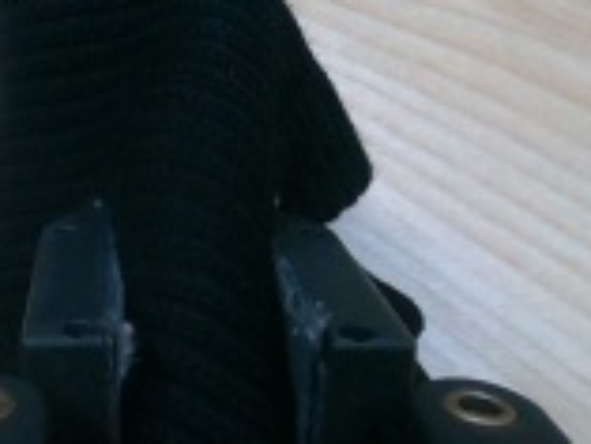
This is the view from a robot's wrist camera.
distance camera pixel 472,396 around 8 cm
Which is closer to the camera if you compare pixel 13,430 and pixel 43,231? pixel 13,430
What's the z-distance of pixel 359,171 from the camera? around 15 cm
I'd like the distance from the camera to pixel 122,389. around 8 cm
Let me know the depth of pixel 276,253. around 9 cm
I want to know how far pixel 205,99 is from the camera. around 10 cm
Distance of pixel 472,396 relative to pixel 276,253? around 3 cm
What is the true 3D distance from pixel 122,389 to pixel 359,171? around 8 cm
